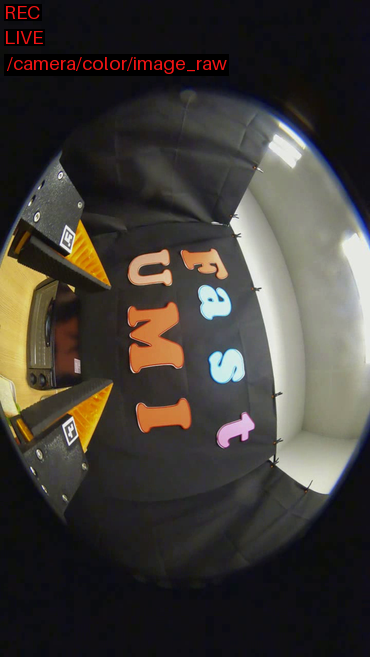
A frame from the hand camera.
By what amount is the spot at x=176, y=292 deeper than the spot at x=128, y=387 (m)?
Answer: 0.164 m
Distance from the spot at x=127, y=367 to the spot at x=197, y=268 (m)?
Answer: 0.716 m
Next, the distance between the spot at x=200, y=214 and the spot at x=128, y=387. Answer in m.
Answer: 1.252 m
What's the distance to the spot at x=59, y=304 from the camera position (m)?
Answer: 0.384 m
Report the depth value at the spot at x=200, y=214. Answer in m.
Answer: 1.007 m
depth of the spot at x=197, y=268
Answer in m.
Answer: 0.959 m
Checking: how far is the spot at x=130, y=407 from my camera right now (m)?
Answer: 0.700 m
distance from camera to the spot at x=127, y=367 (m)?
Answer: 0.742 m
